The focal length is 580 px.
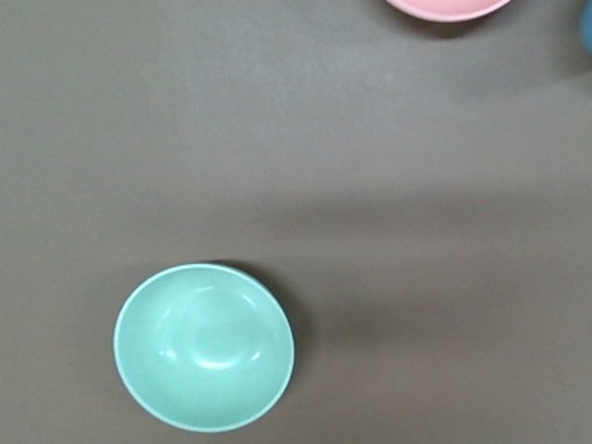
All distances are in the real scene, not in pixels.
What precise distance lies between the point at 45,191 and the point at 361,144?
0.836 feet

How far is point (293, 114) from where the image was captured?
45.4cm

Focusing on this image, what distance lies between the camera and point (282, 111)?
454 mm

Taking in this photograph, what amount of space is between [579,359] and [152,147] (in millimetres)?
389

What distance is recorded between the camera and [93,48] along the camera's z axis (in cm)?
46.1

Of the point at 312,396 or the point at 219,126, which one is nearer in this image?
the point at 219,126

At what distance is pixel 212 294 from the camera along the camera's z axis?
47.5 centimetres

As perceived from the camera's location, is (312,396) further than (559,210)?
Yes

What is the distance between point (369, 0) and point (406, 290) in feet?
0.73

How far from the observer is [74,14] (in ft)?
1.50

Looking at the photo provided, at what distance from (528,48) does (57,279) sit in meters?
0.42

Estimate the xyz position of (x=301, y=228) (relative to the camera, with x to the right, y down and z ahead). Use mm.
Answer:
(6, 6, 468)

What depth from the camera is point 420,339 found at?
473 mm

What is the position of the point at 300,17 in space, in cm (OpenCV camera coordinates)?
(0.4, -15.0, 44.1)

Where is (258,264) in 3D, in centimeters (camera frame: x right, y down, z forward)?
(-3.0, 3.6, 47.8)

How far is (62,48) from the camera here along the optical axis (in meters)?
0.46

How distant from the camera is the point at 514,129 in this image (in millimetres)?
437

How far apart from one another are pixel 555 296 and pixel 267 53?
29.7 centimetres

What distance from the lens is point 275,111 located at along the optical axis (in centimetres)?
45.5

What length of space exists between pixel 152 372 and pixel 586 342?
14.10 inches
